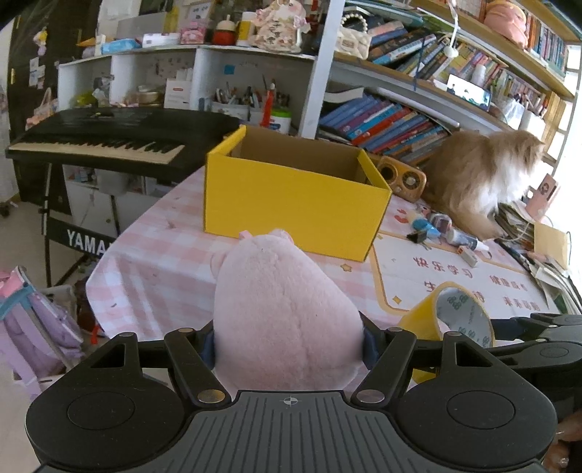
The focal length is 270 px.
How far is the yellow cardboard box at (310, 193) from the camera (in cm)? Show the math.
Physical size ≈ 23.4 cm
Opposite edges: (205, 174), (385, 208)
Size in the image = √((385 − 205)² + (208 − 174)²) = 183 px
Distance from the camera = focal length × physical size ÷ size in the image = 270 × 23.4 ÷ 183 = 34.5 cm
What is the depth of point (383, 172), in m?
0.654
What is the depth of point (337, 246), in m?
0.374
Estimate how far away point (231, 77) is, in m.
0.907
